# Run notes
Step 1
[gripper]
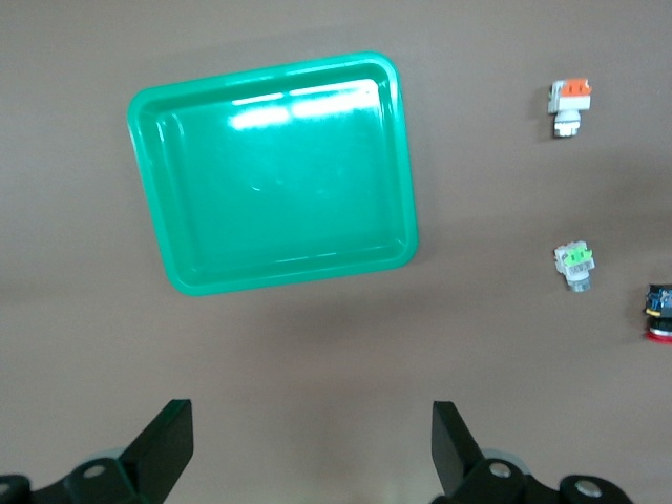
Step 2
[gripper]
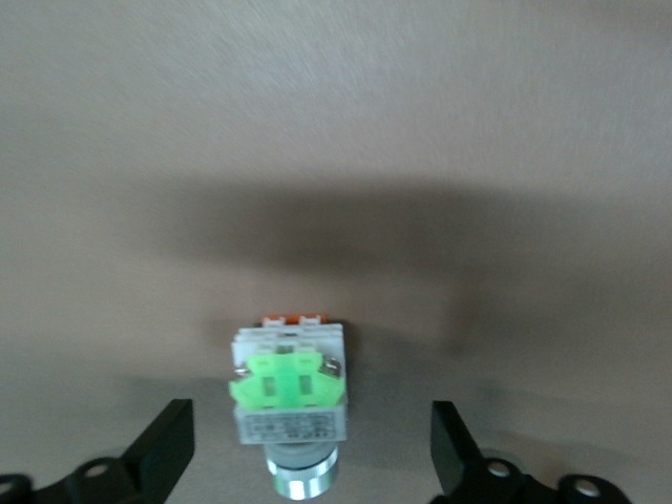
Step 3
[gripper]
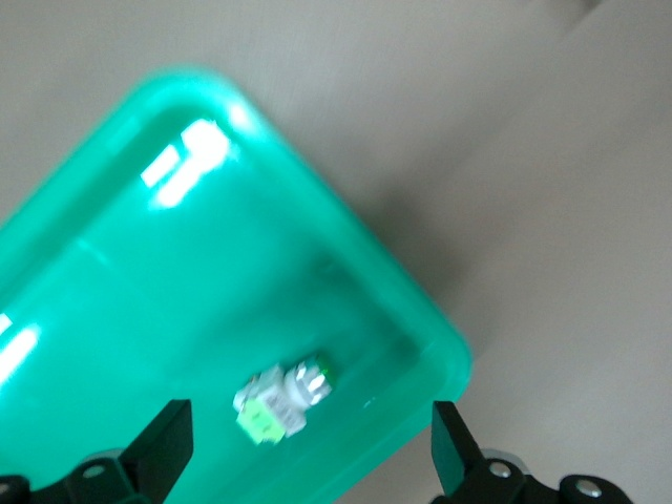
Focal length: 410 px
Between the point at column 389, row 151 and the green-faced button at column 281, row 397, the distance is 7 inches.
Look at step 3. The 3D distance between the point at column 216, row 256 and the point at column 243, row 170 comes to 2 inches.
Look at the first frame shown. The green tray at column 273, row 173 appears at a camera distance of 21 inches.
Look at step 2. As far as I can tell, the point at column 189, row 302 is 6 inches from the camera.
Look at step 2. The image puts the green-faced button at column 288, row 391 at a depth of 5 inches.
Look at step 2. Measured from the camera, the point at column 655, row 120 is 5 inches away.
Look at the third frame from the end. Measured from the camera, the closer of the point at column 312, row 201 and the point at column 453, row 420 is the point at column 453, row 420.
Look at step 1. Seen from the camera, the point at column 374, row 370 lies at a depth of 23 inches.
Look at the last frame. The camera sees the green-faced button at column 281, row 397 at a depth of 10 inches.
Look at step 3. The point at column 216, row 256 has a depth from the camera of 10 inches.
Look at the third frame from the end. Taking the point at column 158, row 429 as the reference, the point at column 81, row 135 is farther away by 16 inches.
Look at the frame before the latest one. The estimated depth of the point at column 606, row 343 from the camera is 6 inches.
